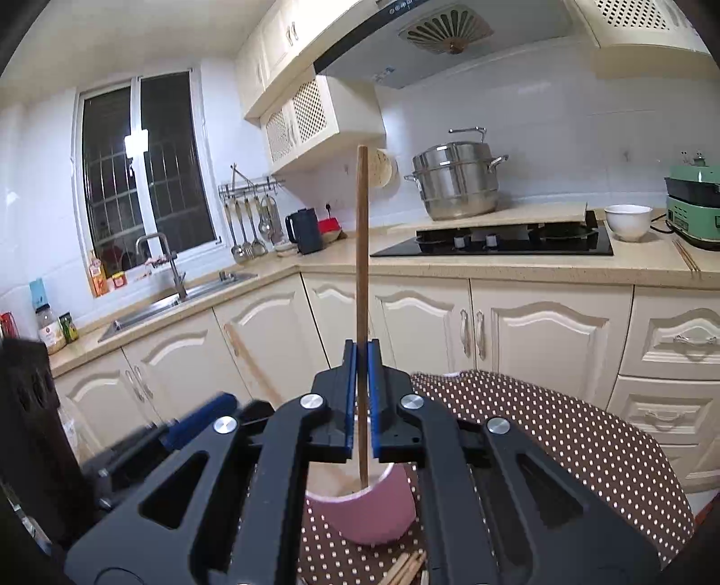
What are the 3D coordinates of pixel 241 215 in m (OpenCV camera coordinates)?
(-0.747, -0.388, 1.592)

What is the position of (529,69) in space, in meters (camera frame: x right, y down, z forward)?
(0.653, -0.811, 0.697)

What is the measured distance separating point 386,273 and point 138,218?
156.1 centimetres

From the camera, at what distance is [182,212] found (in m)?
1.436

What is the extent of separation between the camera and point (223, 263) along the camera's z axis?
1.558 meters

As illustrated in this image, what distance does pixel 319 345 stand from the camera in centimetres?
134.0

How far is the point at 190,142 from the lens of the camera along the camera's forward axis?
4.586 ft

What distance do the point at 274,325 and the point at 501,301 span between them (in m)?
0.929

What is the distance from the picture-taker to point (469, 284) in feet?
2.134

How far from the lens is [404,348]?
90.9cm

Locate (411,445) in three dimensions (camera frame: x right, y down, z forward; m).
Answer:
(0.014, 0.047, 0.066)

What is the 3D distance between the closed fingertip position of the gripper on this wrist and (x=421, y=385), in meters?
0.301

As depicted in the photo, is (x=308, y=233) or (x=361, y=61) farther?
(x=308, y=233)

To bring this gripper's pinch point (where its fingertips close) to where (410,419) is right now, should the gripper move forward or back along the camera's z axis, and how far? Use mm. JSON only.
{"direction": "back", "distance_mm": 54}

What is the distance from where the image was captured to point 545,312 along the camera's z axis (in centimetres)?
52.1

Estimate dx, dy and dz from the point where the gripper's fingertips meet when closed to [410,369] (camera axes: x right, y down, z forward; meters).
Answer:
(0.169, 0.281, 0.793)

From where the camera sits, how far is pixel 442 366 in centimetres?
80.6

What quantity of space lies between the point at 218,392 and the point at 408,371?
2.573 feet

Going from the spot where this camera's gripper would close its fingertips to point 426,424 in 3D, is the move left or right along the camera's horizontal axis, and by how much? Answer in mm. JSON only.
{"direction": "right", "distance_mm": 17}

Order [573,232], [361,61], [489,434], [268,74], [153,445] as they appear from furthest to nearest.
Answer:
[268,74]
[361,61]
[573,232]
[153,445]
[489,434]

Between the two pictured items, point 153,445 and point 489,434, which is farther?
point 153,445

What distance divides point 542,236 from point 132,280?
1912 millimetres

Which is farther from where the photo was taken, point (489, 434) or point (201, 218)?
point (201, 218)

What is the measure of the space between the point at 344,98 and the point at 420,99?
0.366m

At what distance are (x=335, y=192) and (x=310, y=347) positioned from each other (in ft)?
3.325

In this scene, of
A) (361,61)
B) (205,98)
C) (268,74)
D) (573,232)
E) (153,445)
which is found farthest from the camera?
(205,98)

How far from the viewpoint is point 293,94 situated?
1263mm
